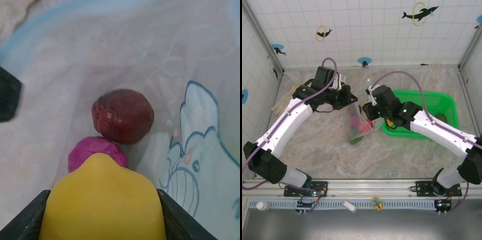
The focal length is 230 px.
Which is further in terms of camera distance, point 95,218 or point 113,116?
point 113,116

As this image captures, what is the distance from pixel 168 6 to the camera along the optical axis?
44.4 centimetres

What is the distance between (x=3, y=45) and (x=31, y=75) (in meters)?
0.113

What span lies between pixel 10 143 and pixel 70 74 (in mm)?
157

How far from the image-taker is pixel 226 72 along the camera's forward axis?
1.215 feet

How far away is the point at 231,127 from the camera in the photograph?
335 mm

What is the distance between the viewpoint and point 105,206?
0.067 meters

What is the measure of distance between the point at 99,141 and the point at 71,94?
13.7 cm

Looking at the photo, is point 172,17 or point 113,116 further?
point 172,17

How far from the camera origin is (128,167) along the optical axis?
331 millimetres

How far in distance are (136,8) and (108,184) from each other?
1.480 feet

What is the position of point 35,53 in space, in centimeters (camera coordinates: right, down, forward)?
(-16.7, -13.2, 44.4)

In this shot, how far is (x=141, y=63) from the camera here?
398mm

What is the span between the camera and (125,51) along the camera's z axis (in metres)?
0.413

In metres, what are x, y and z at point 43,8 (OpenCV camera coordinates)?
(-0.170, -0.248, 0.495)

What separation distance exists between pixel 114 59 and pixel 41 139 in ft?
0.614

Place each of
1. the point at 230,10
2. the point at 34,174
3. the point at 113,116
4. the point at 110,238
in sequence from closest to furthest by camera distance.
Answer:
the point at 110,238
the point at 113,116
the point at 34,174
the point at 230,10

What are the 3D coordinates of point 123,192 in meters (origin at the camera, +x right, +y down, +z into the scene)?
(0.001, 0.022, 0.072)

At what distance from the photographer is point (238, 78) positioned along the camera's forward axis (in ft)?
1.191

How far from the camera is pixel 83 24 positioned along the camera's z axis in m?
0.457

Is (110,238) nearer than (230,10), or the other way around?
(110,238)

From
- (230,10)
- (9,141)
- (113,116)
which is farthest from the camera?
(230,10)

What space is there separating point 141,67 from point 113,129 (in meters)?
0.151
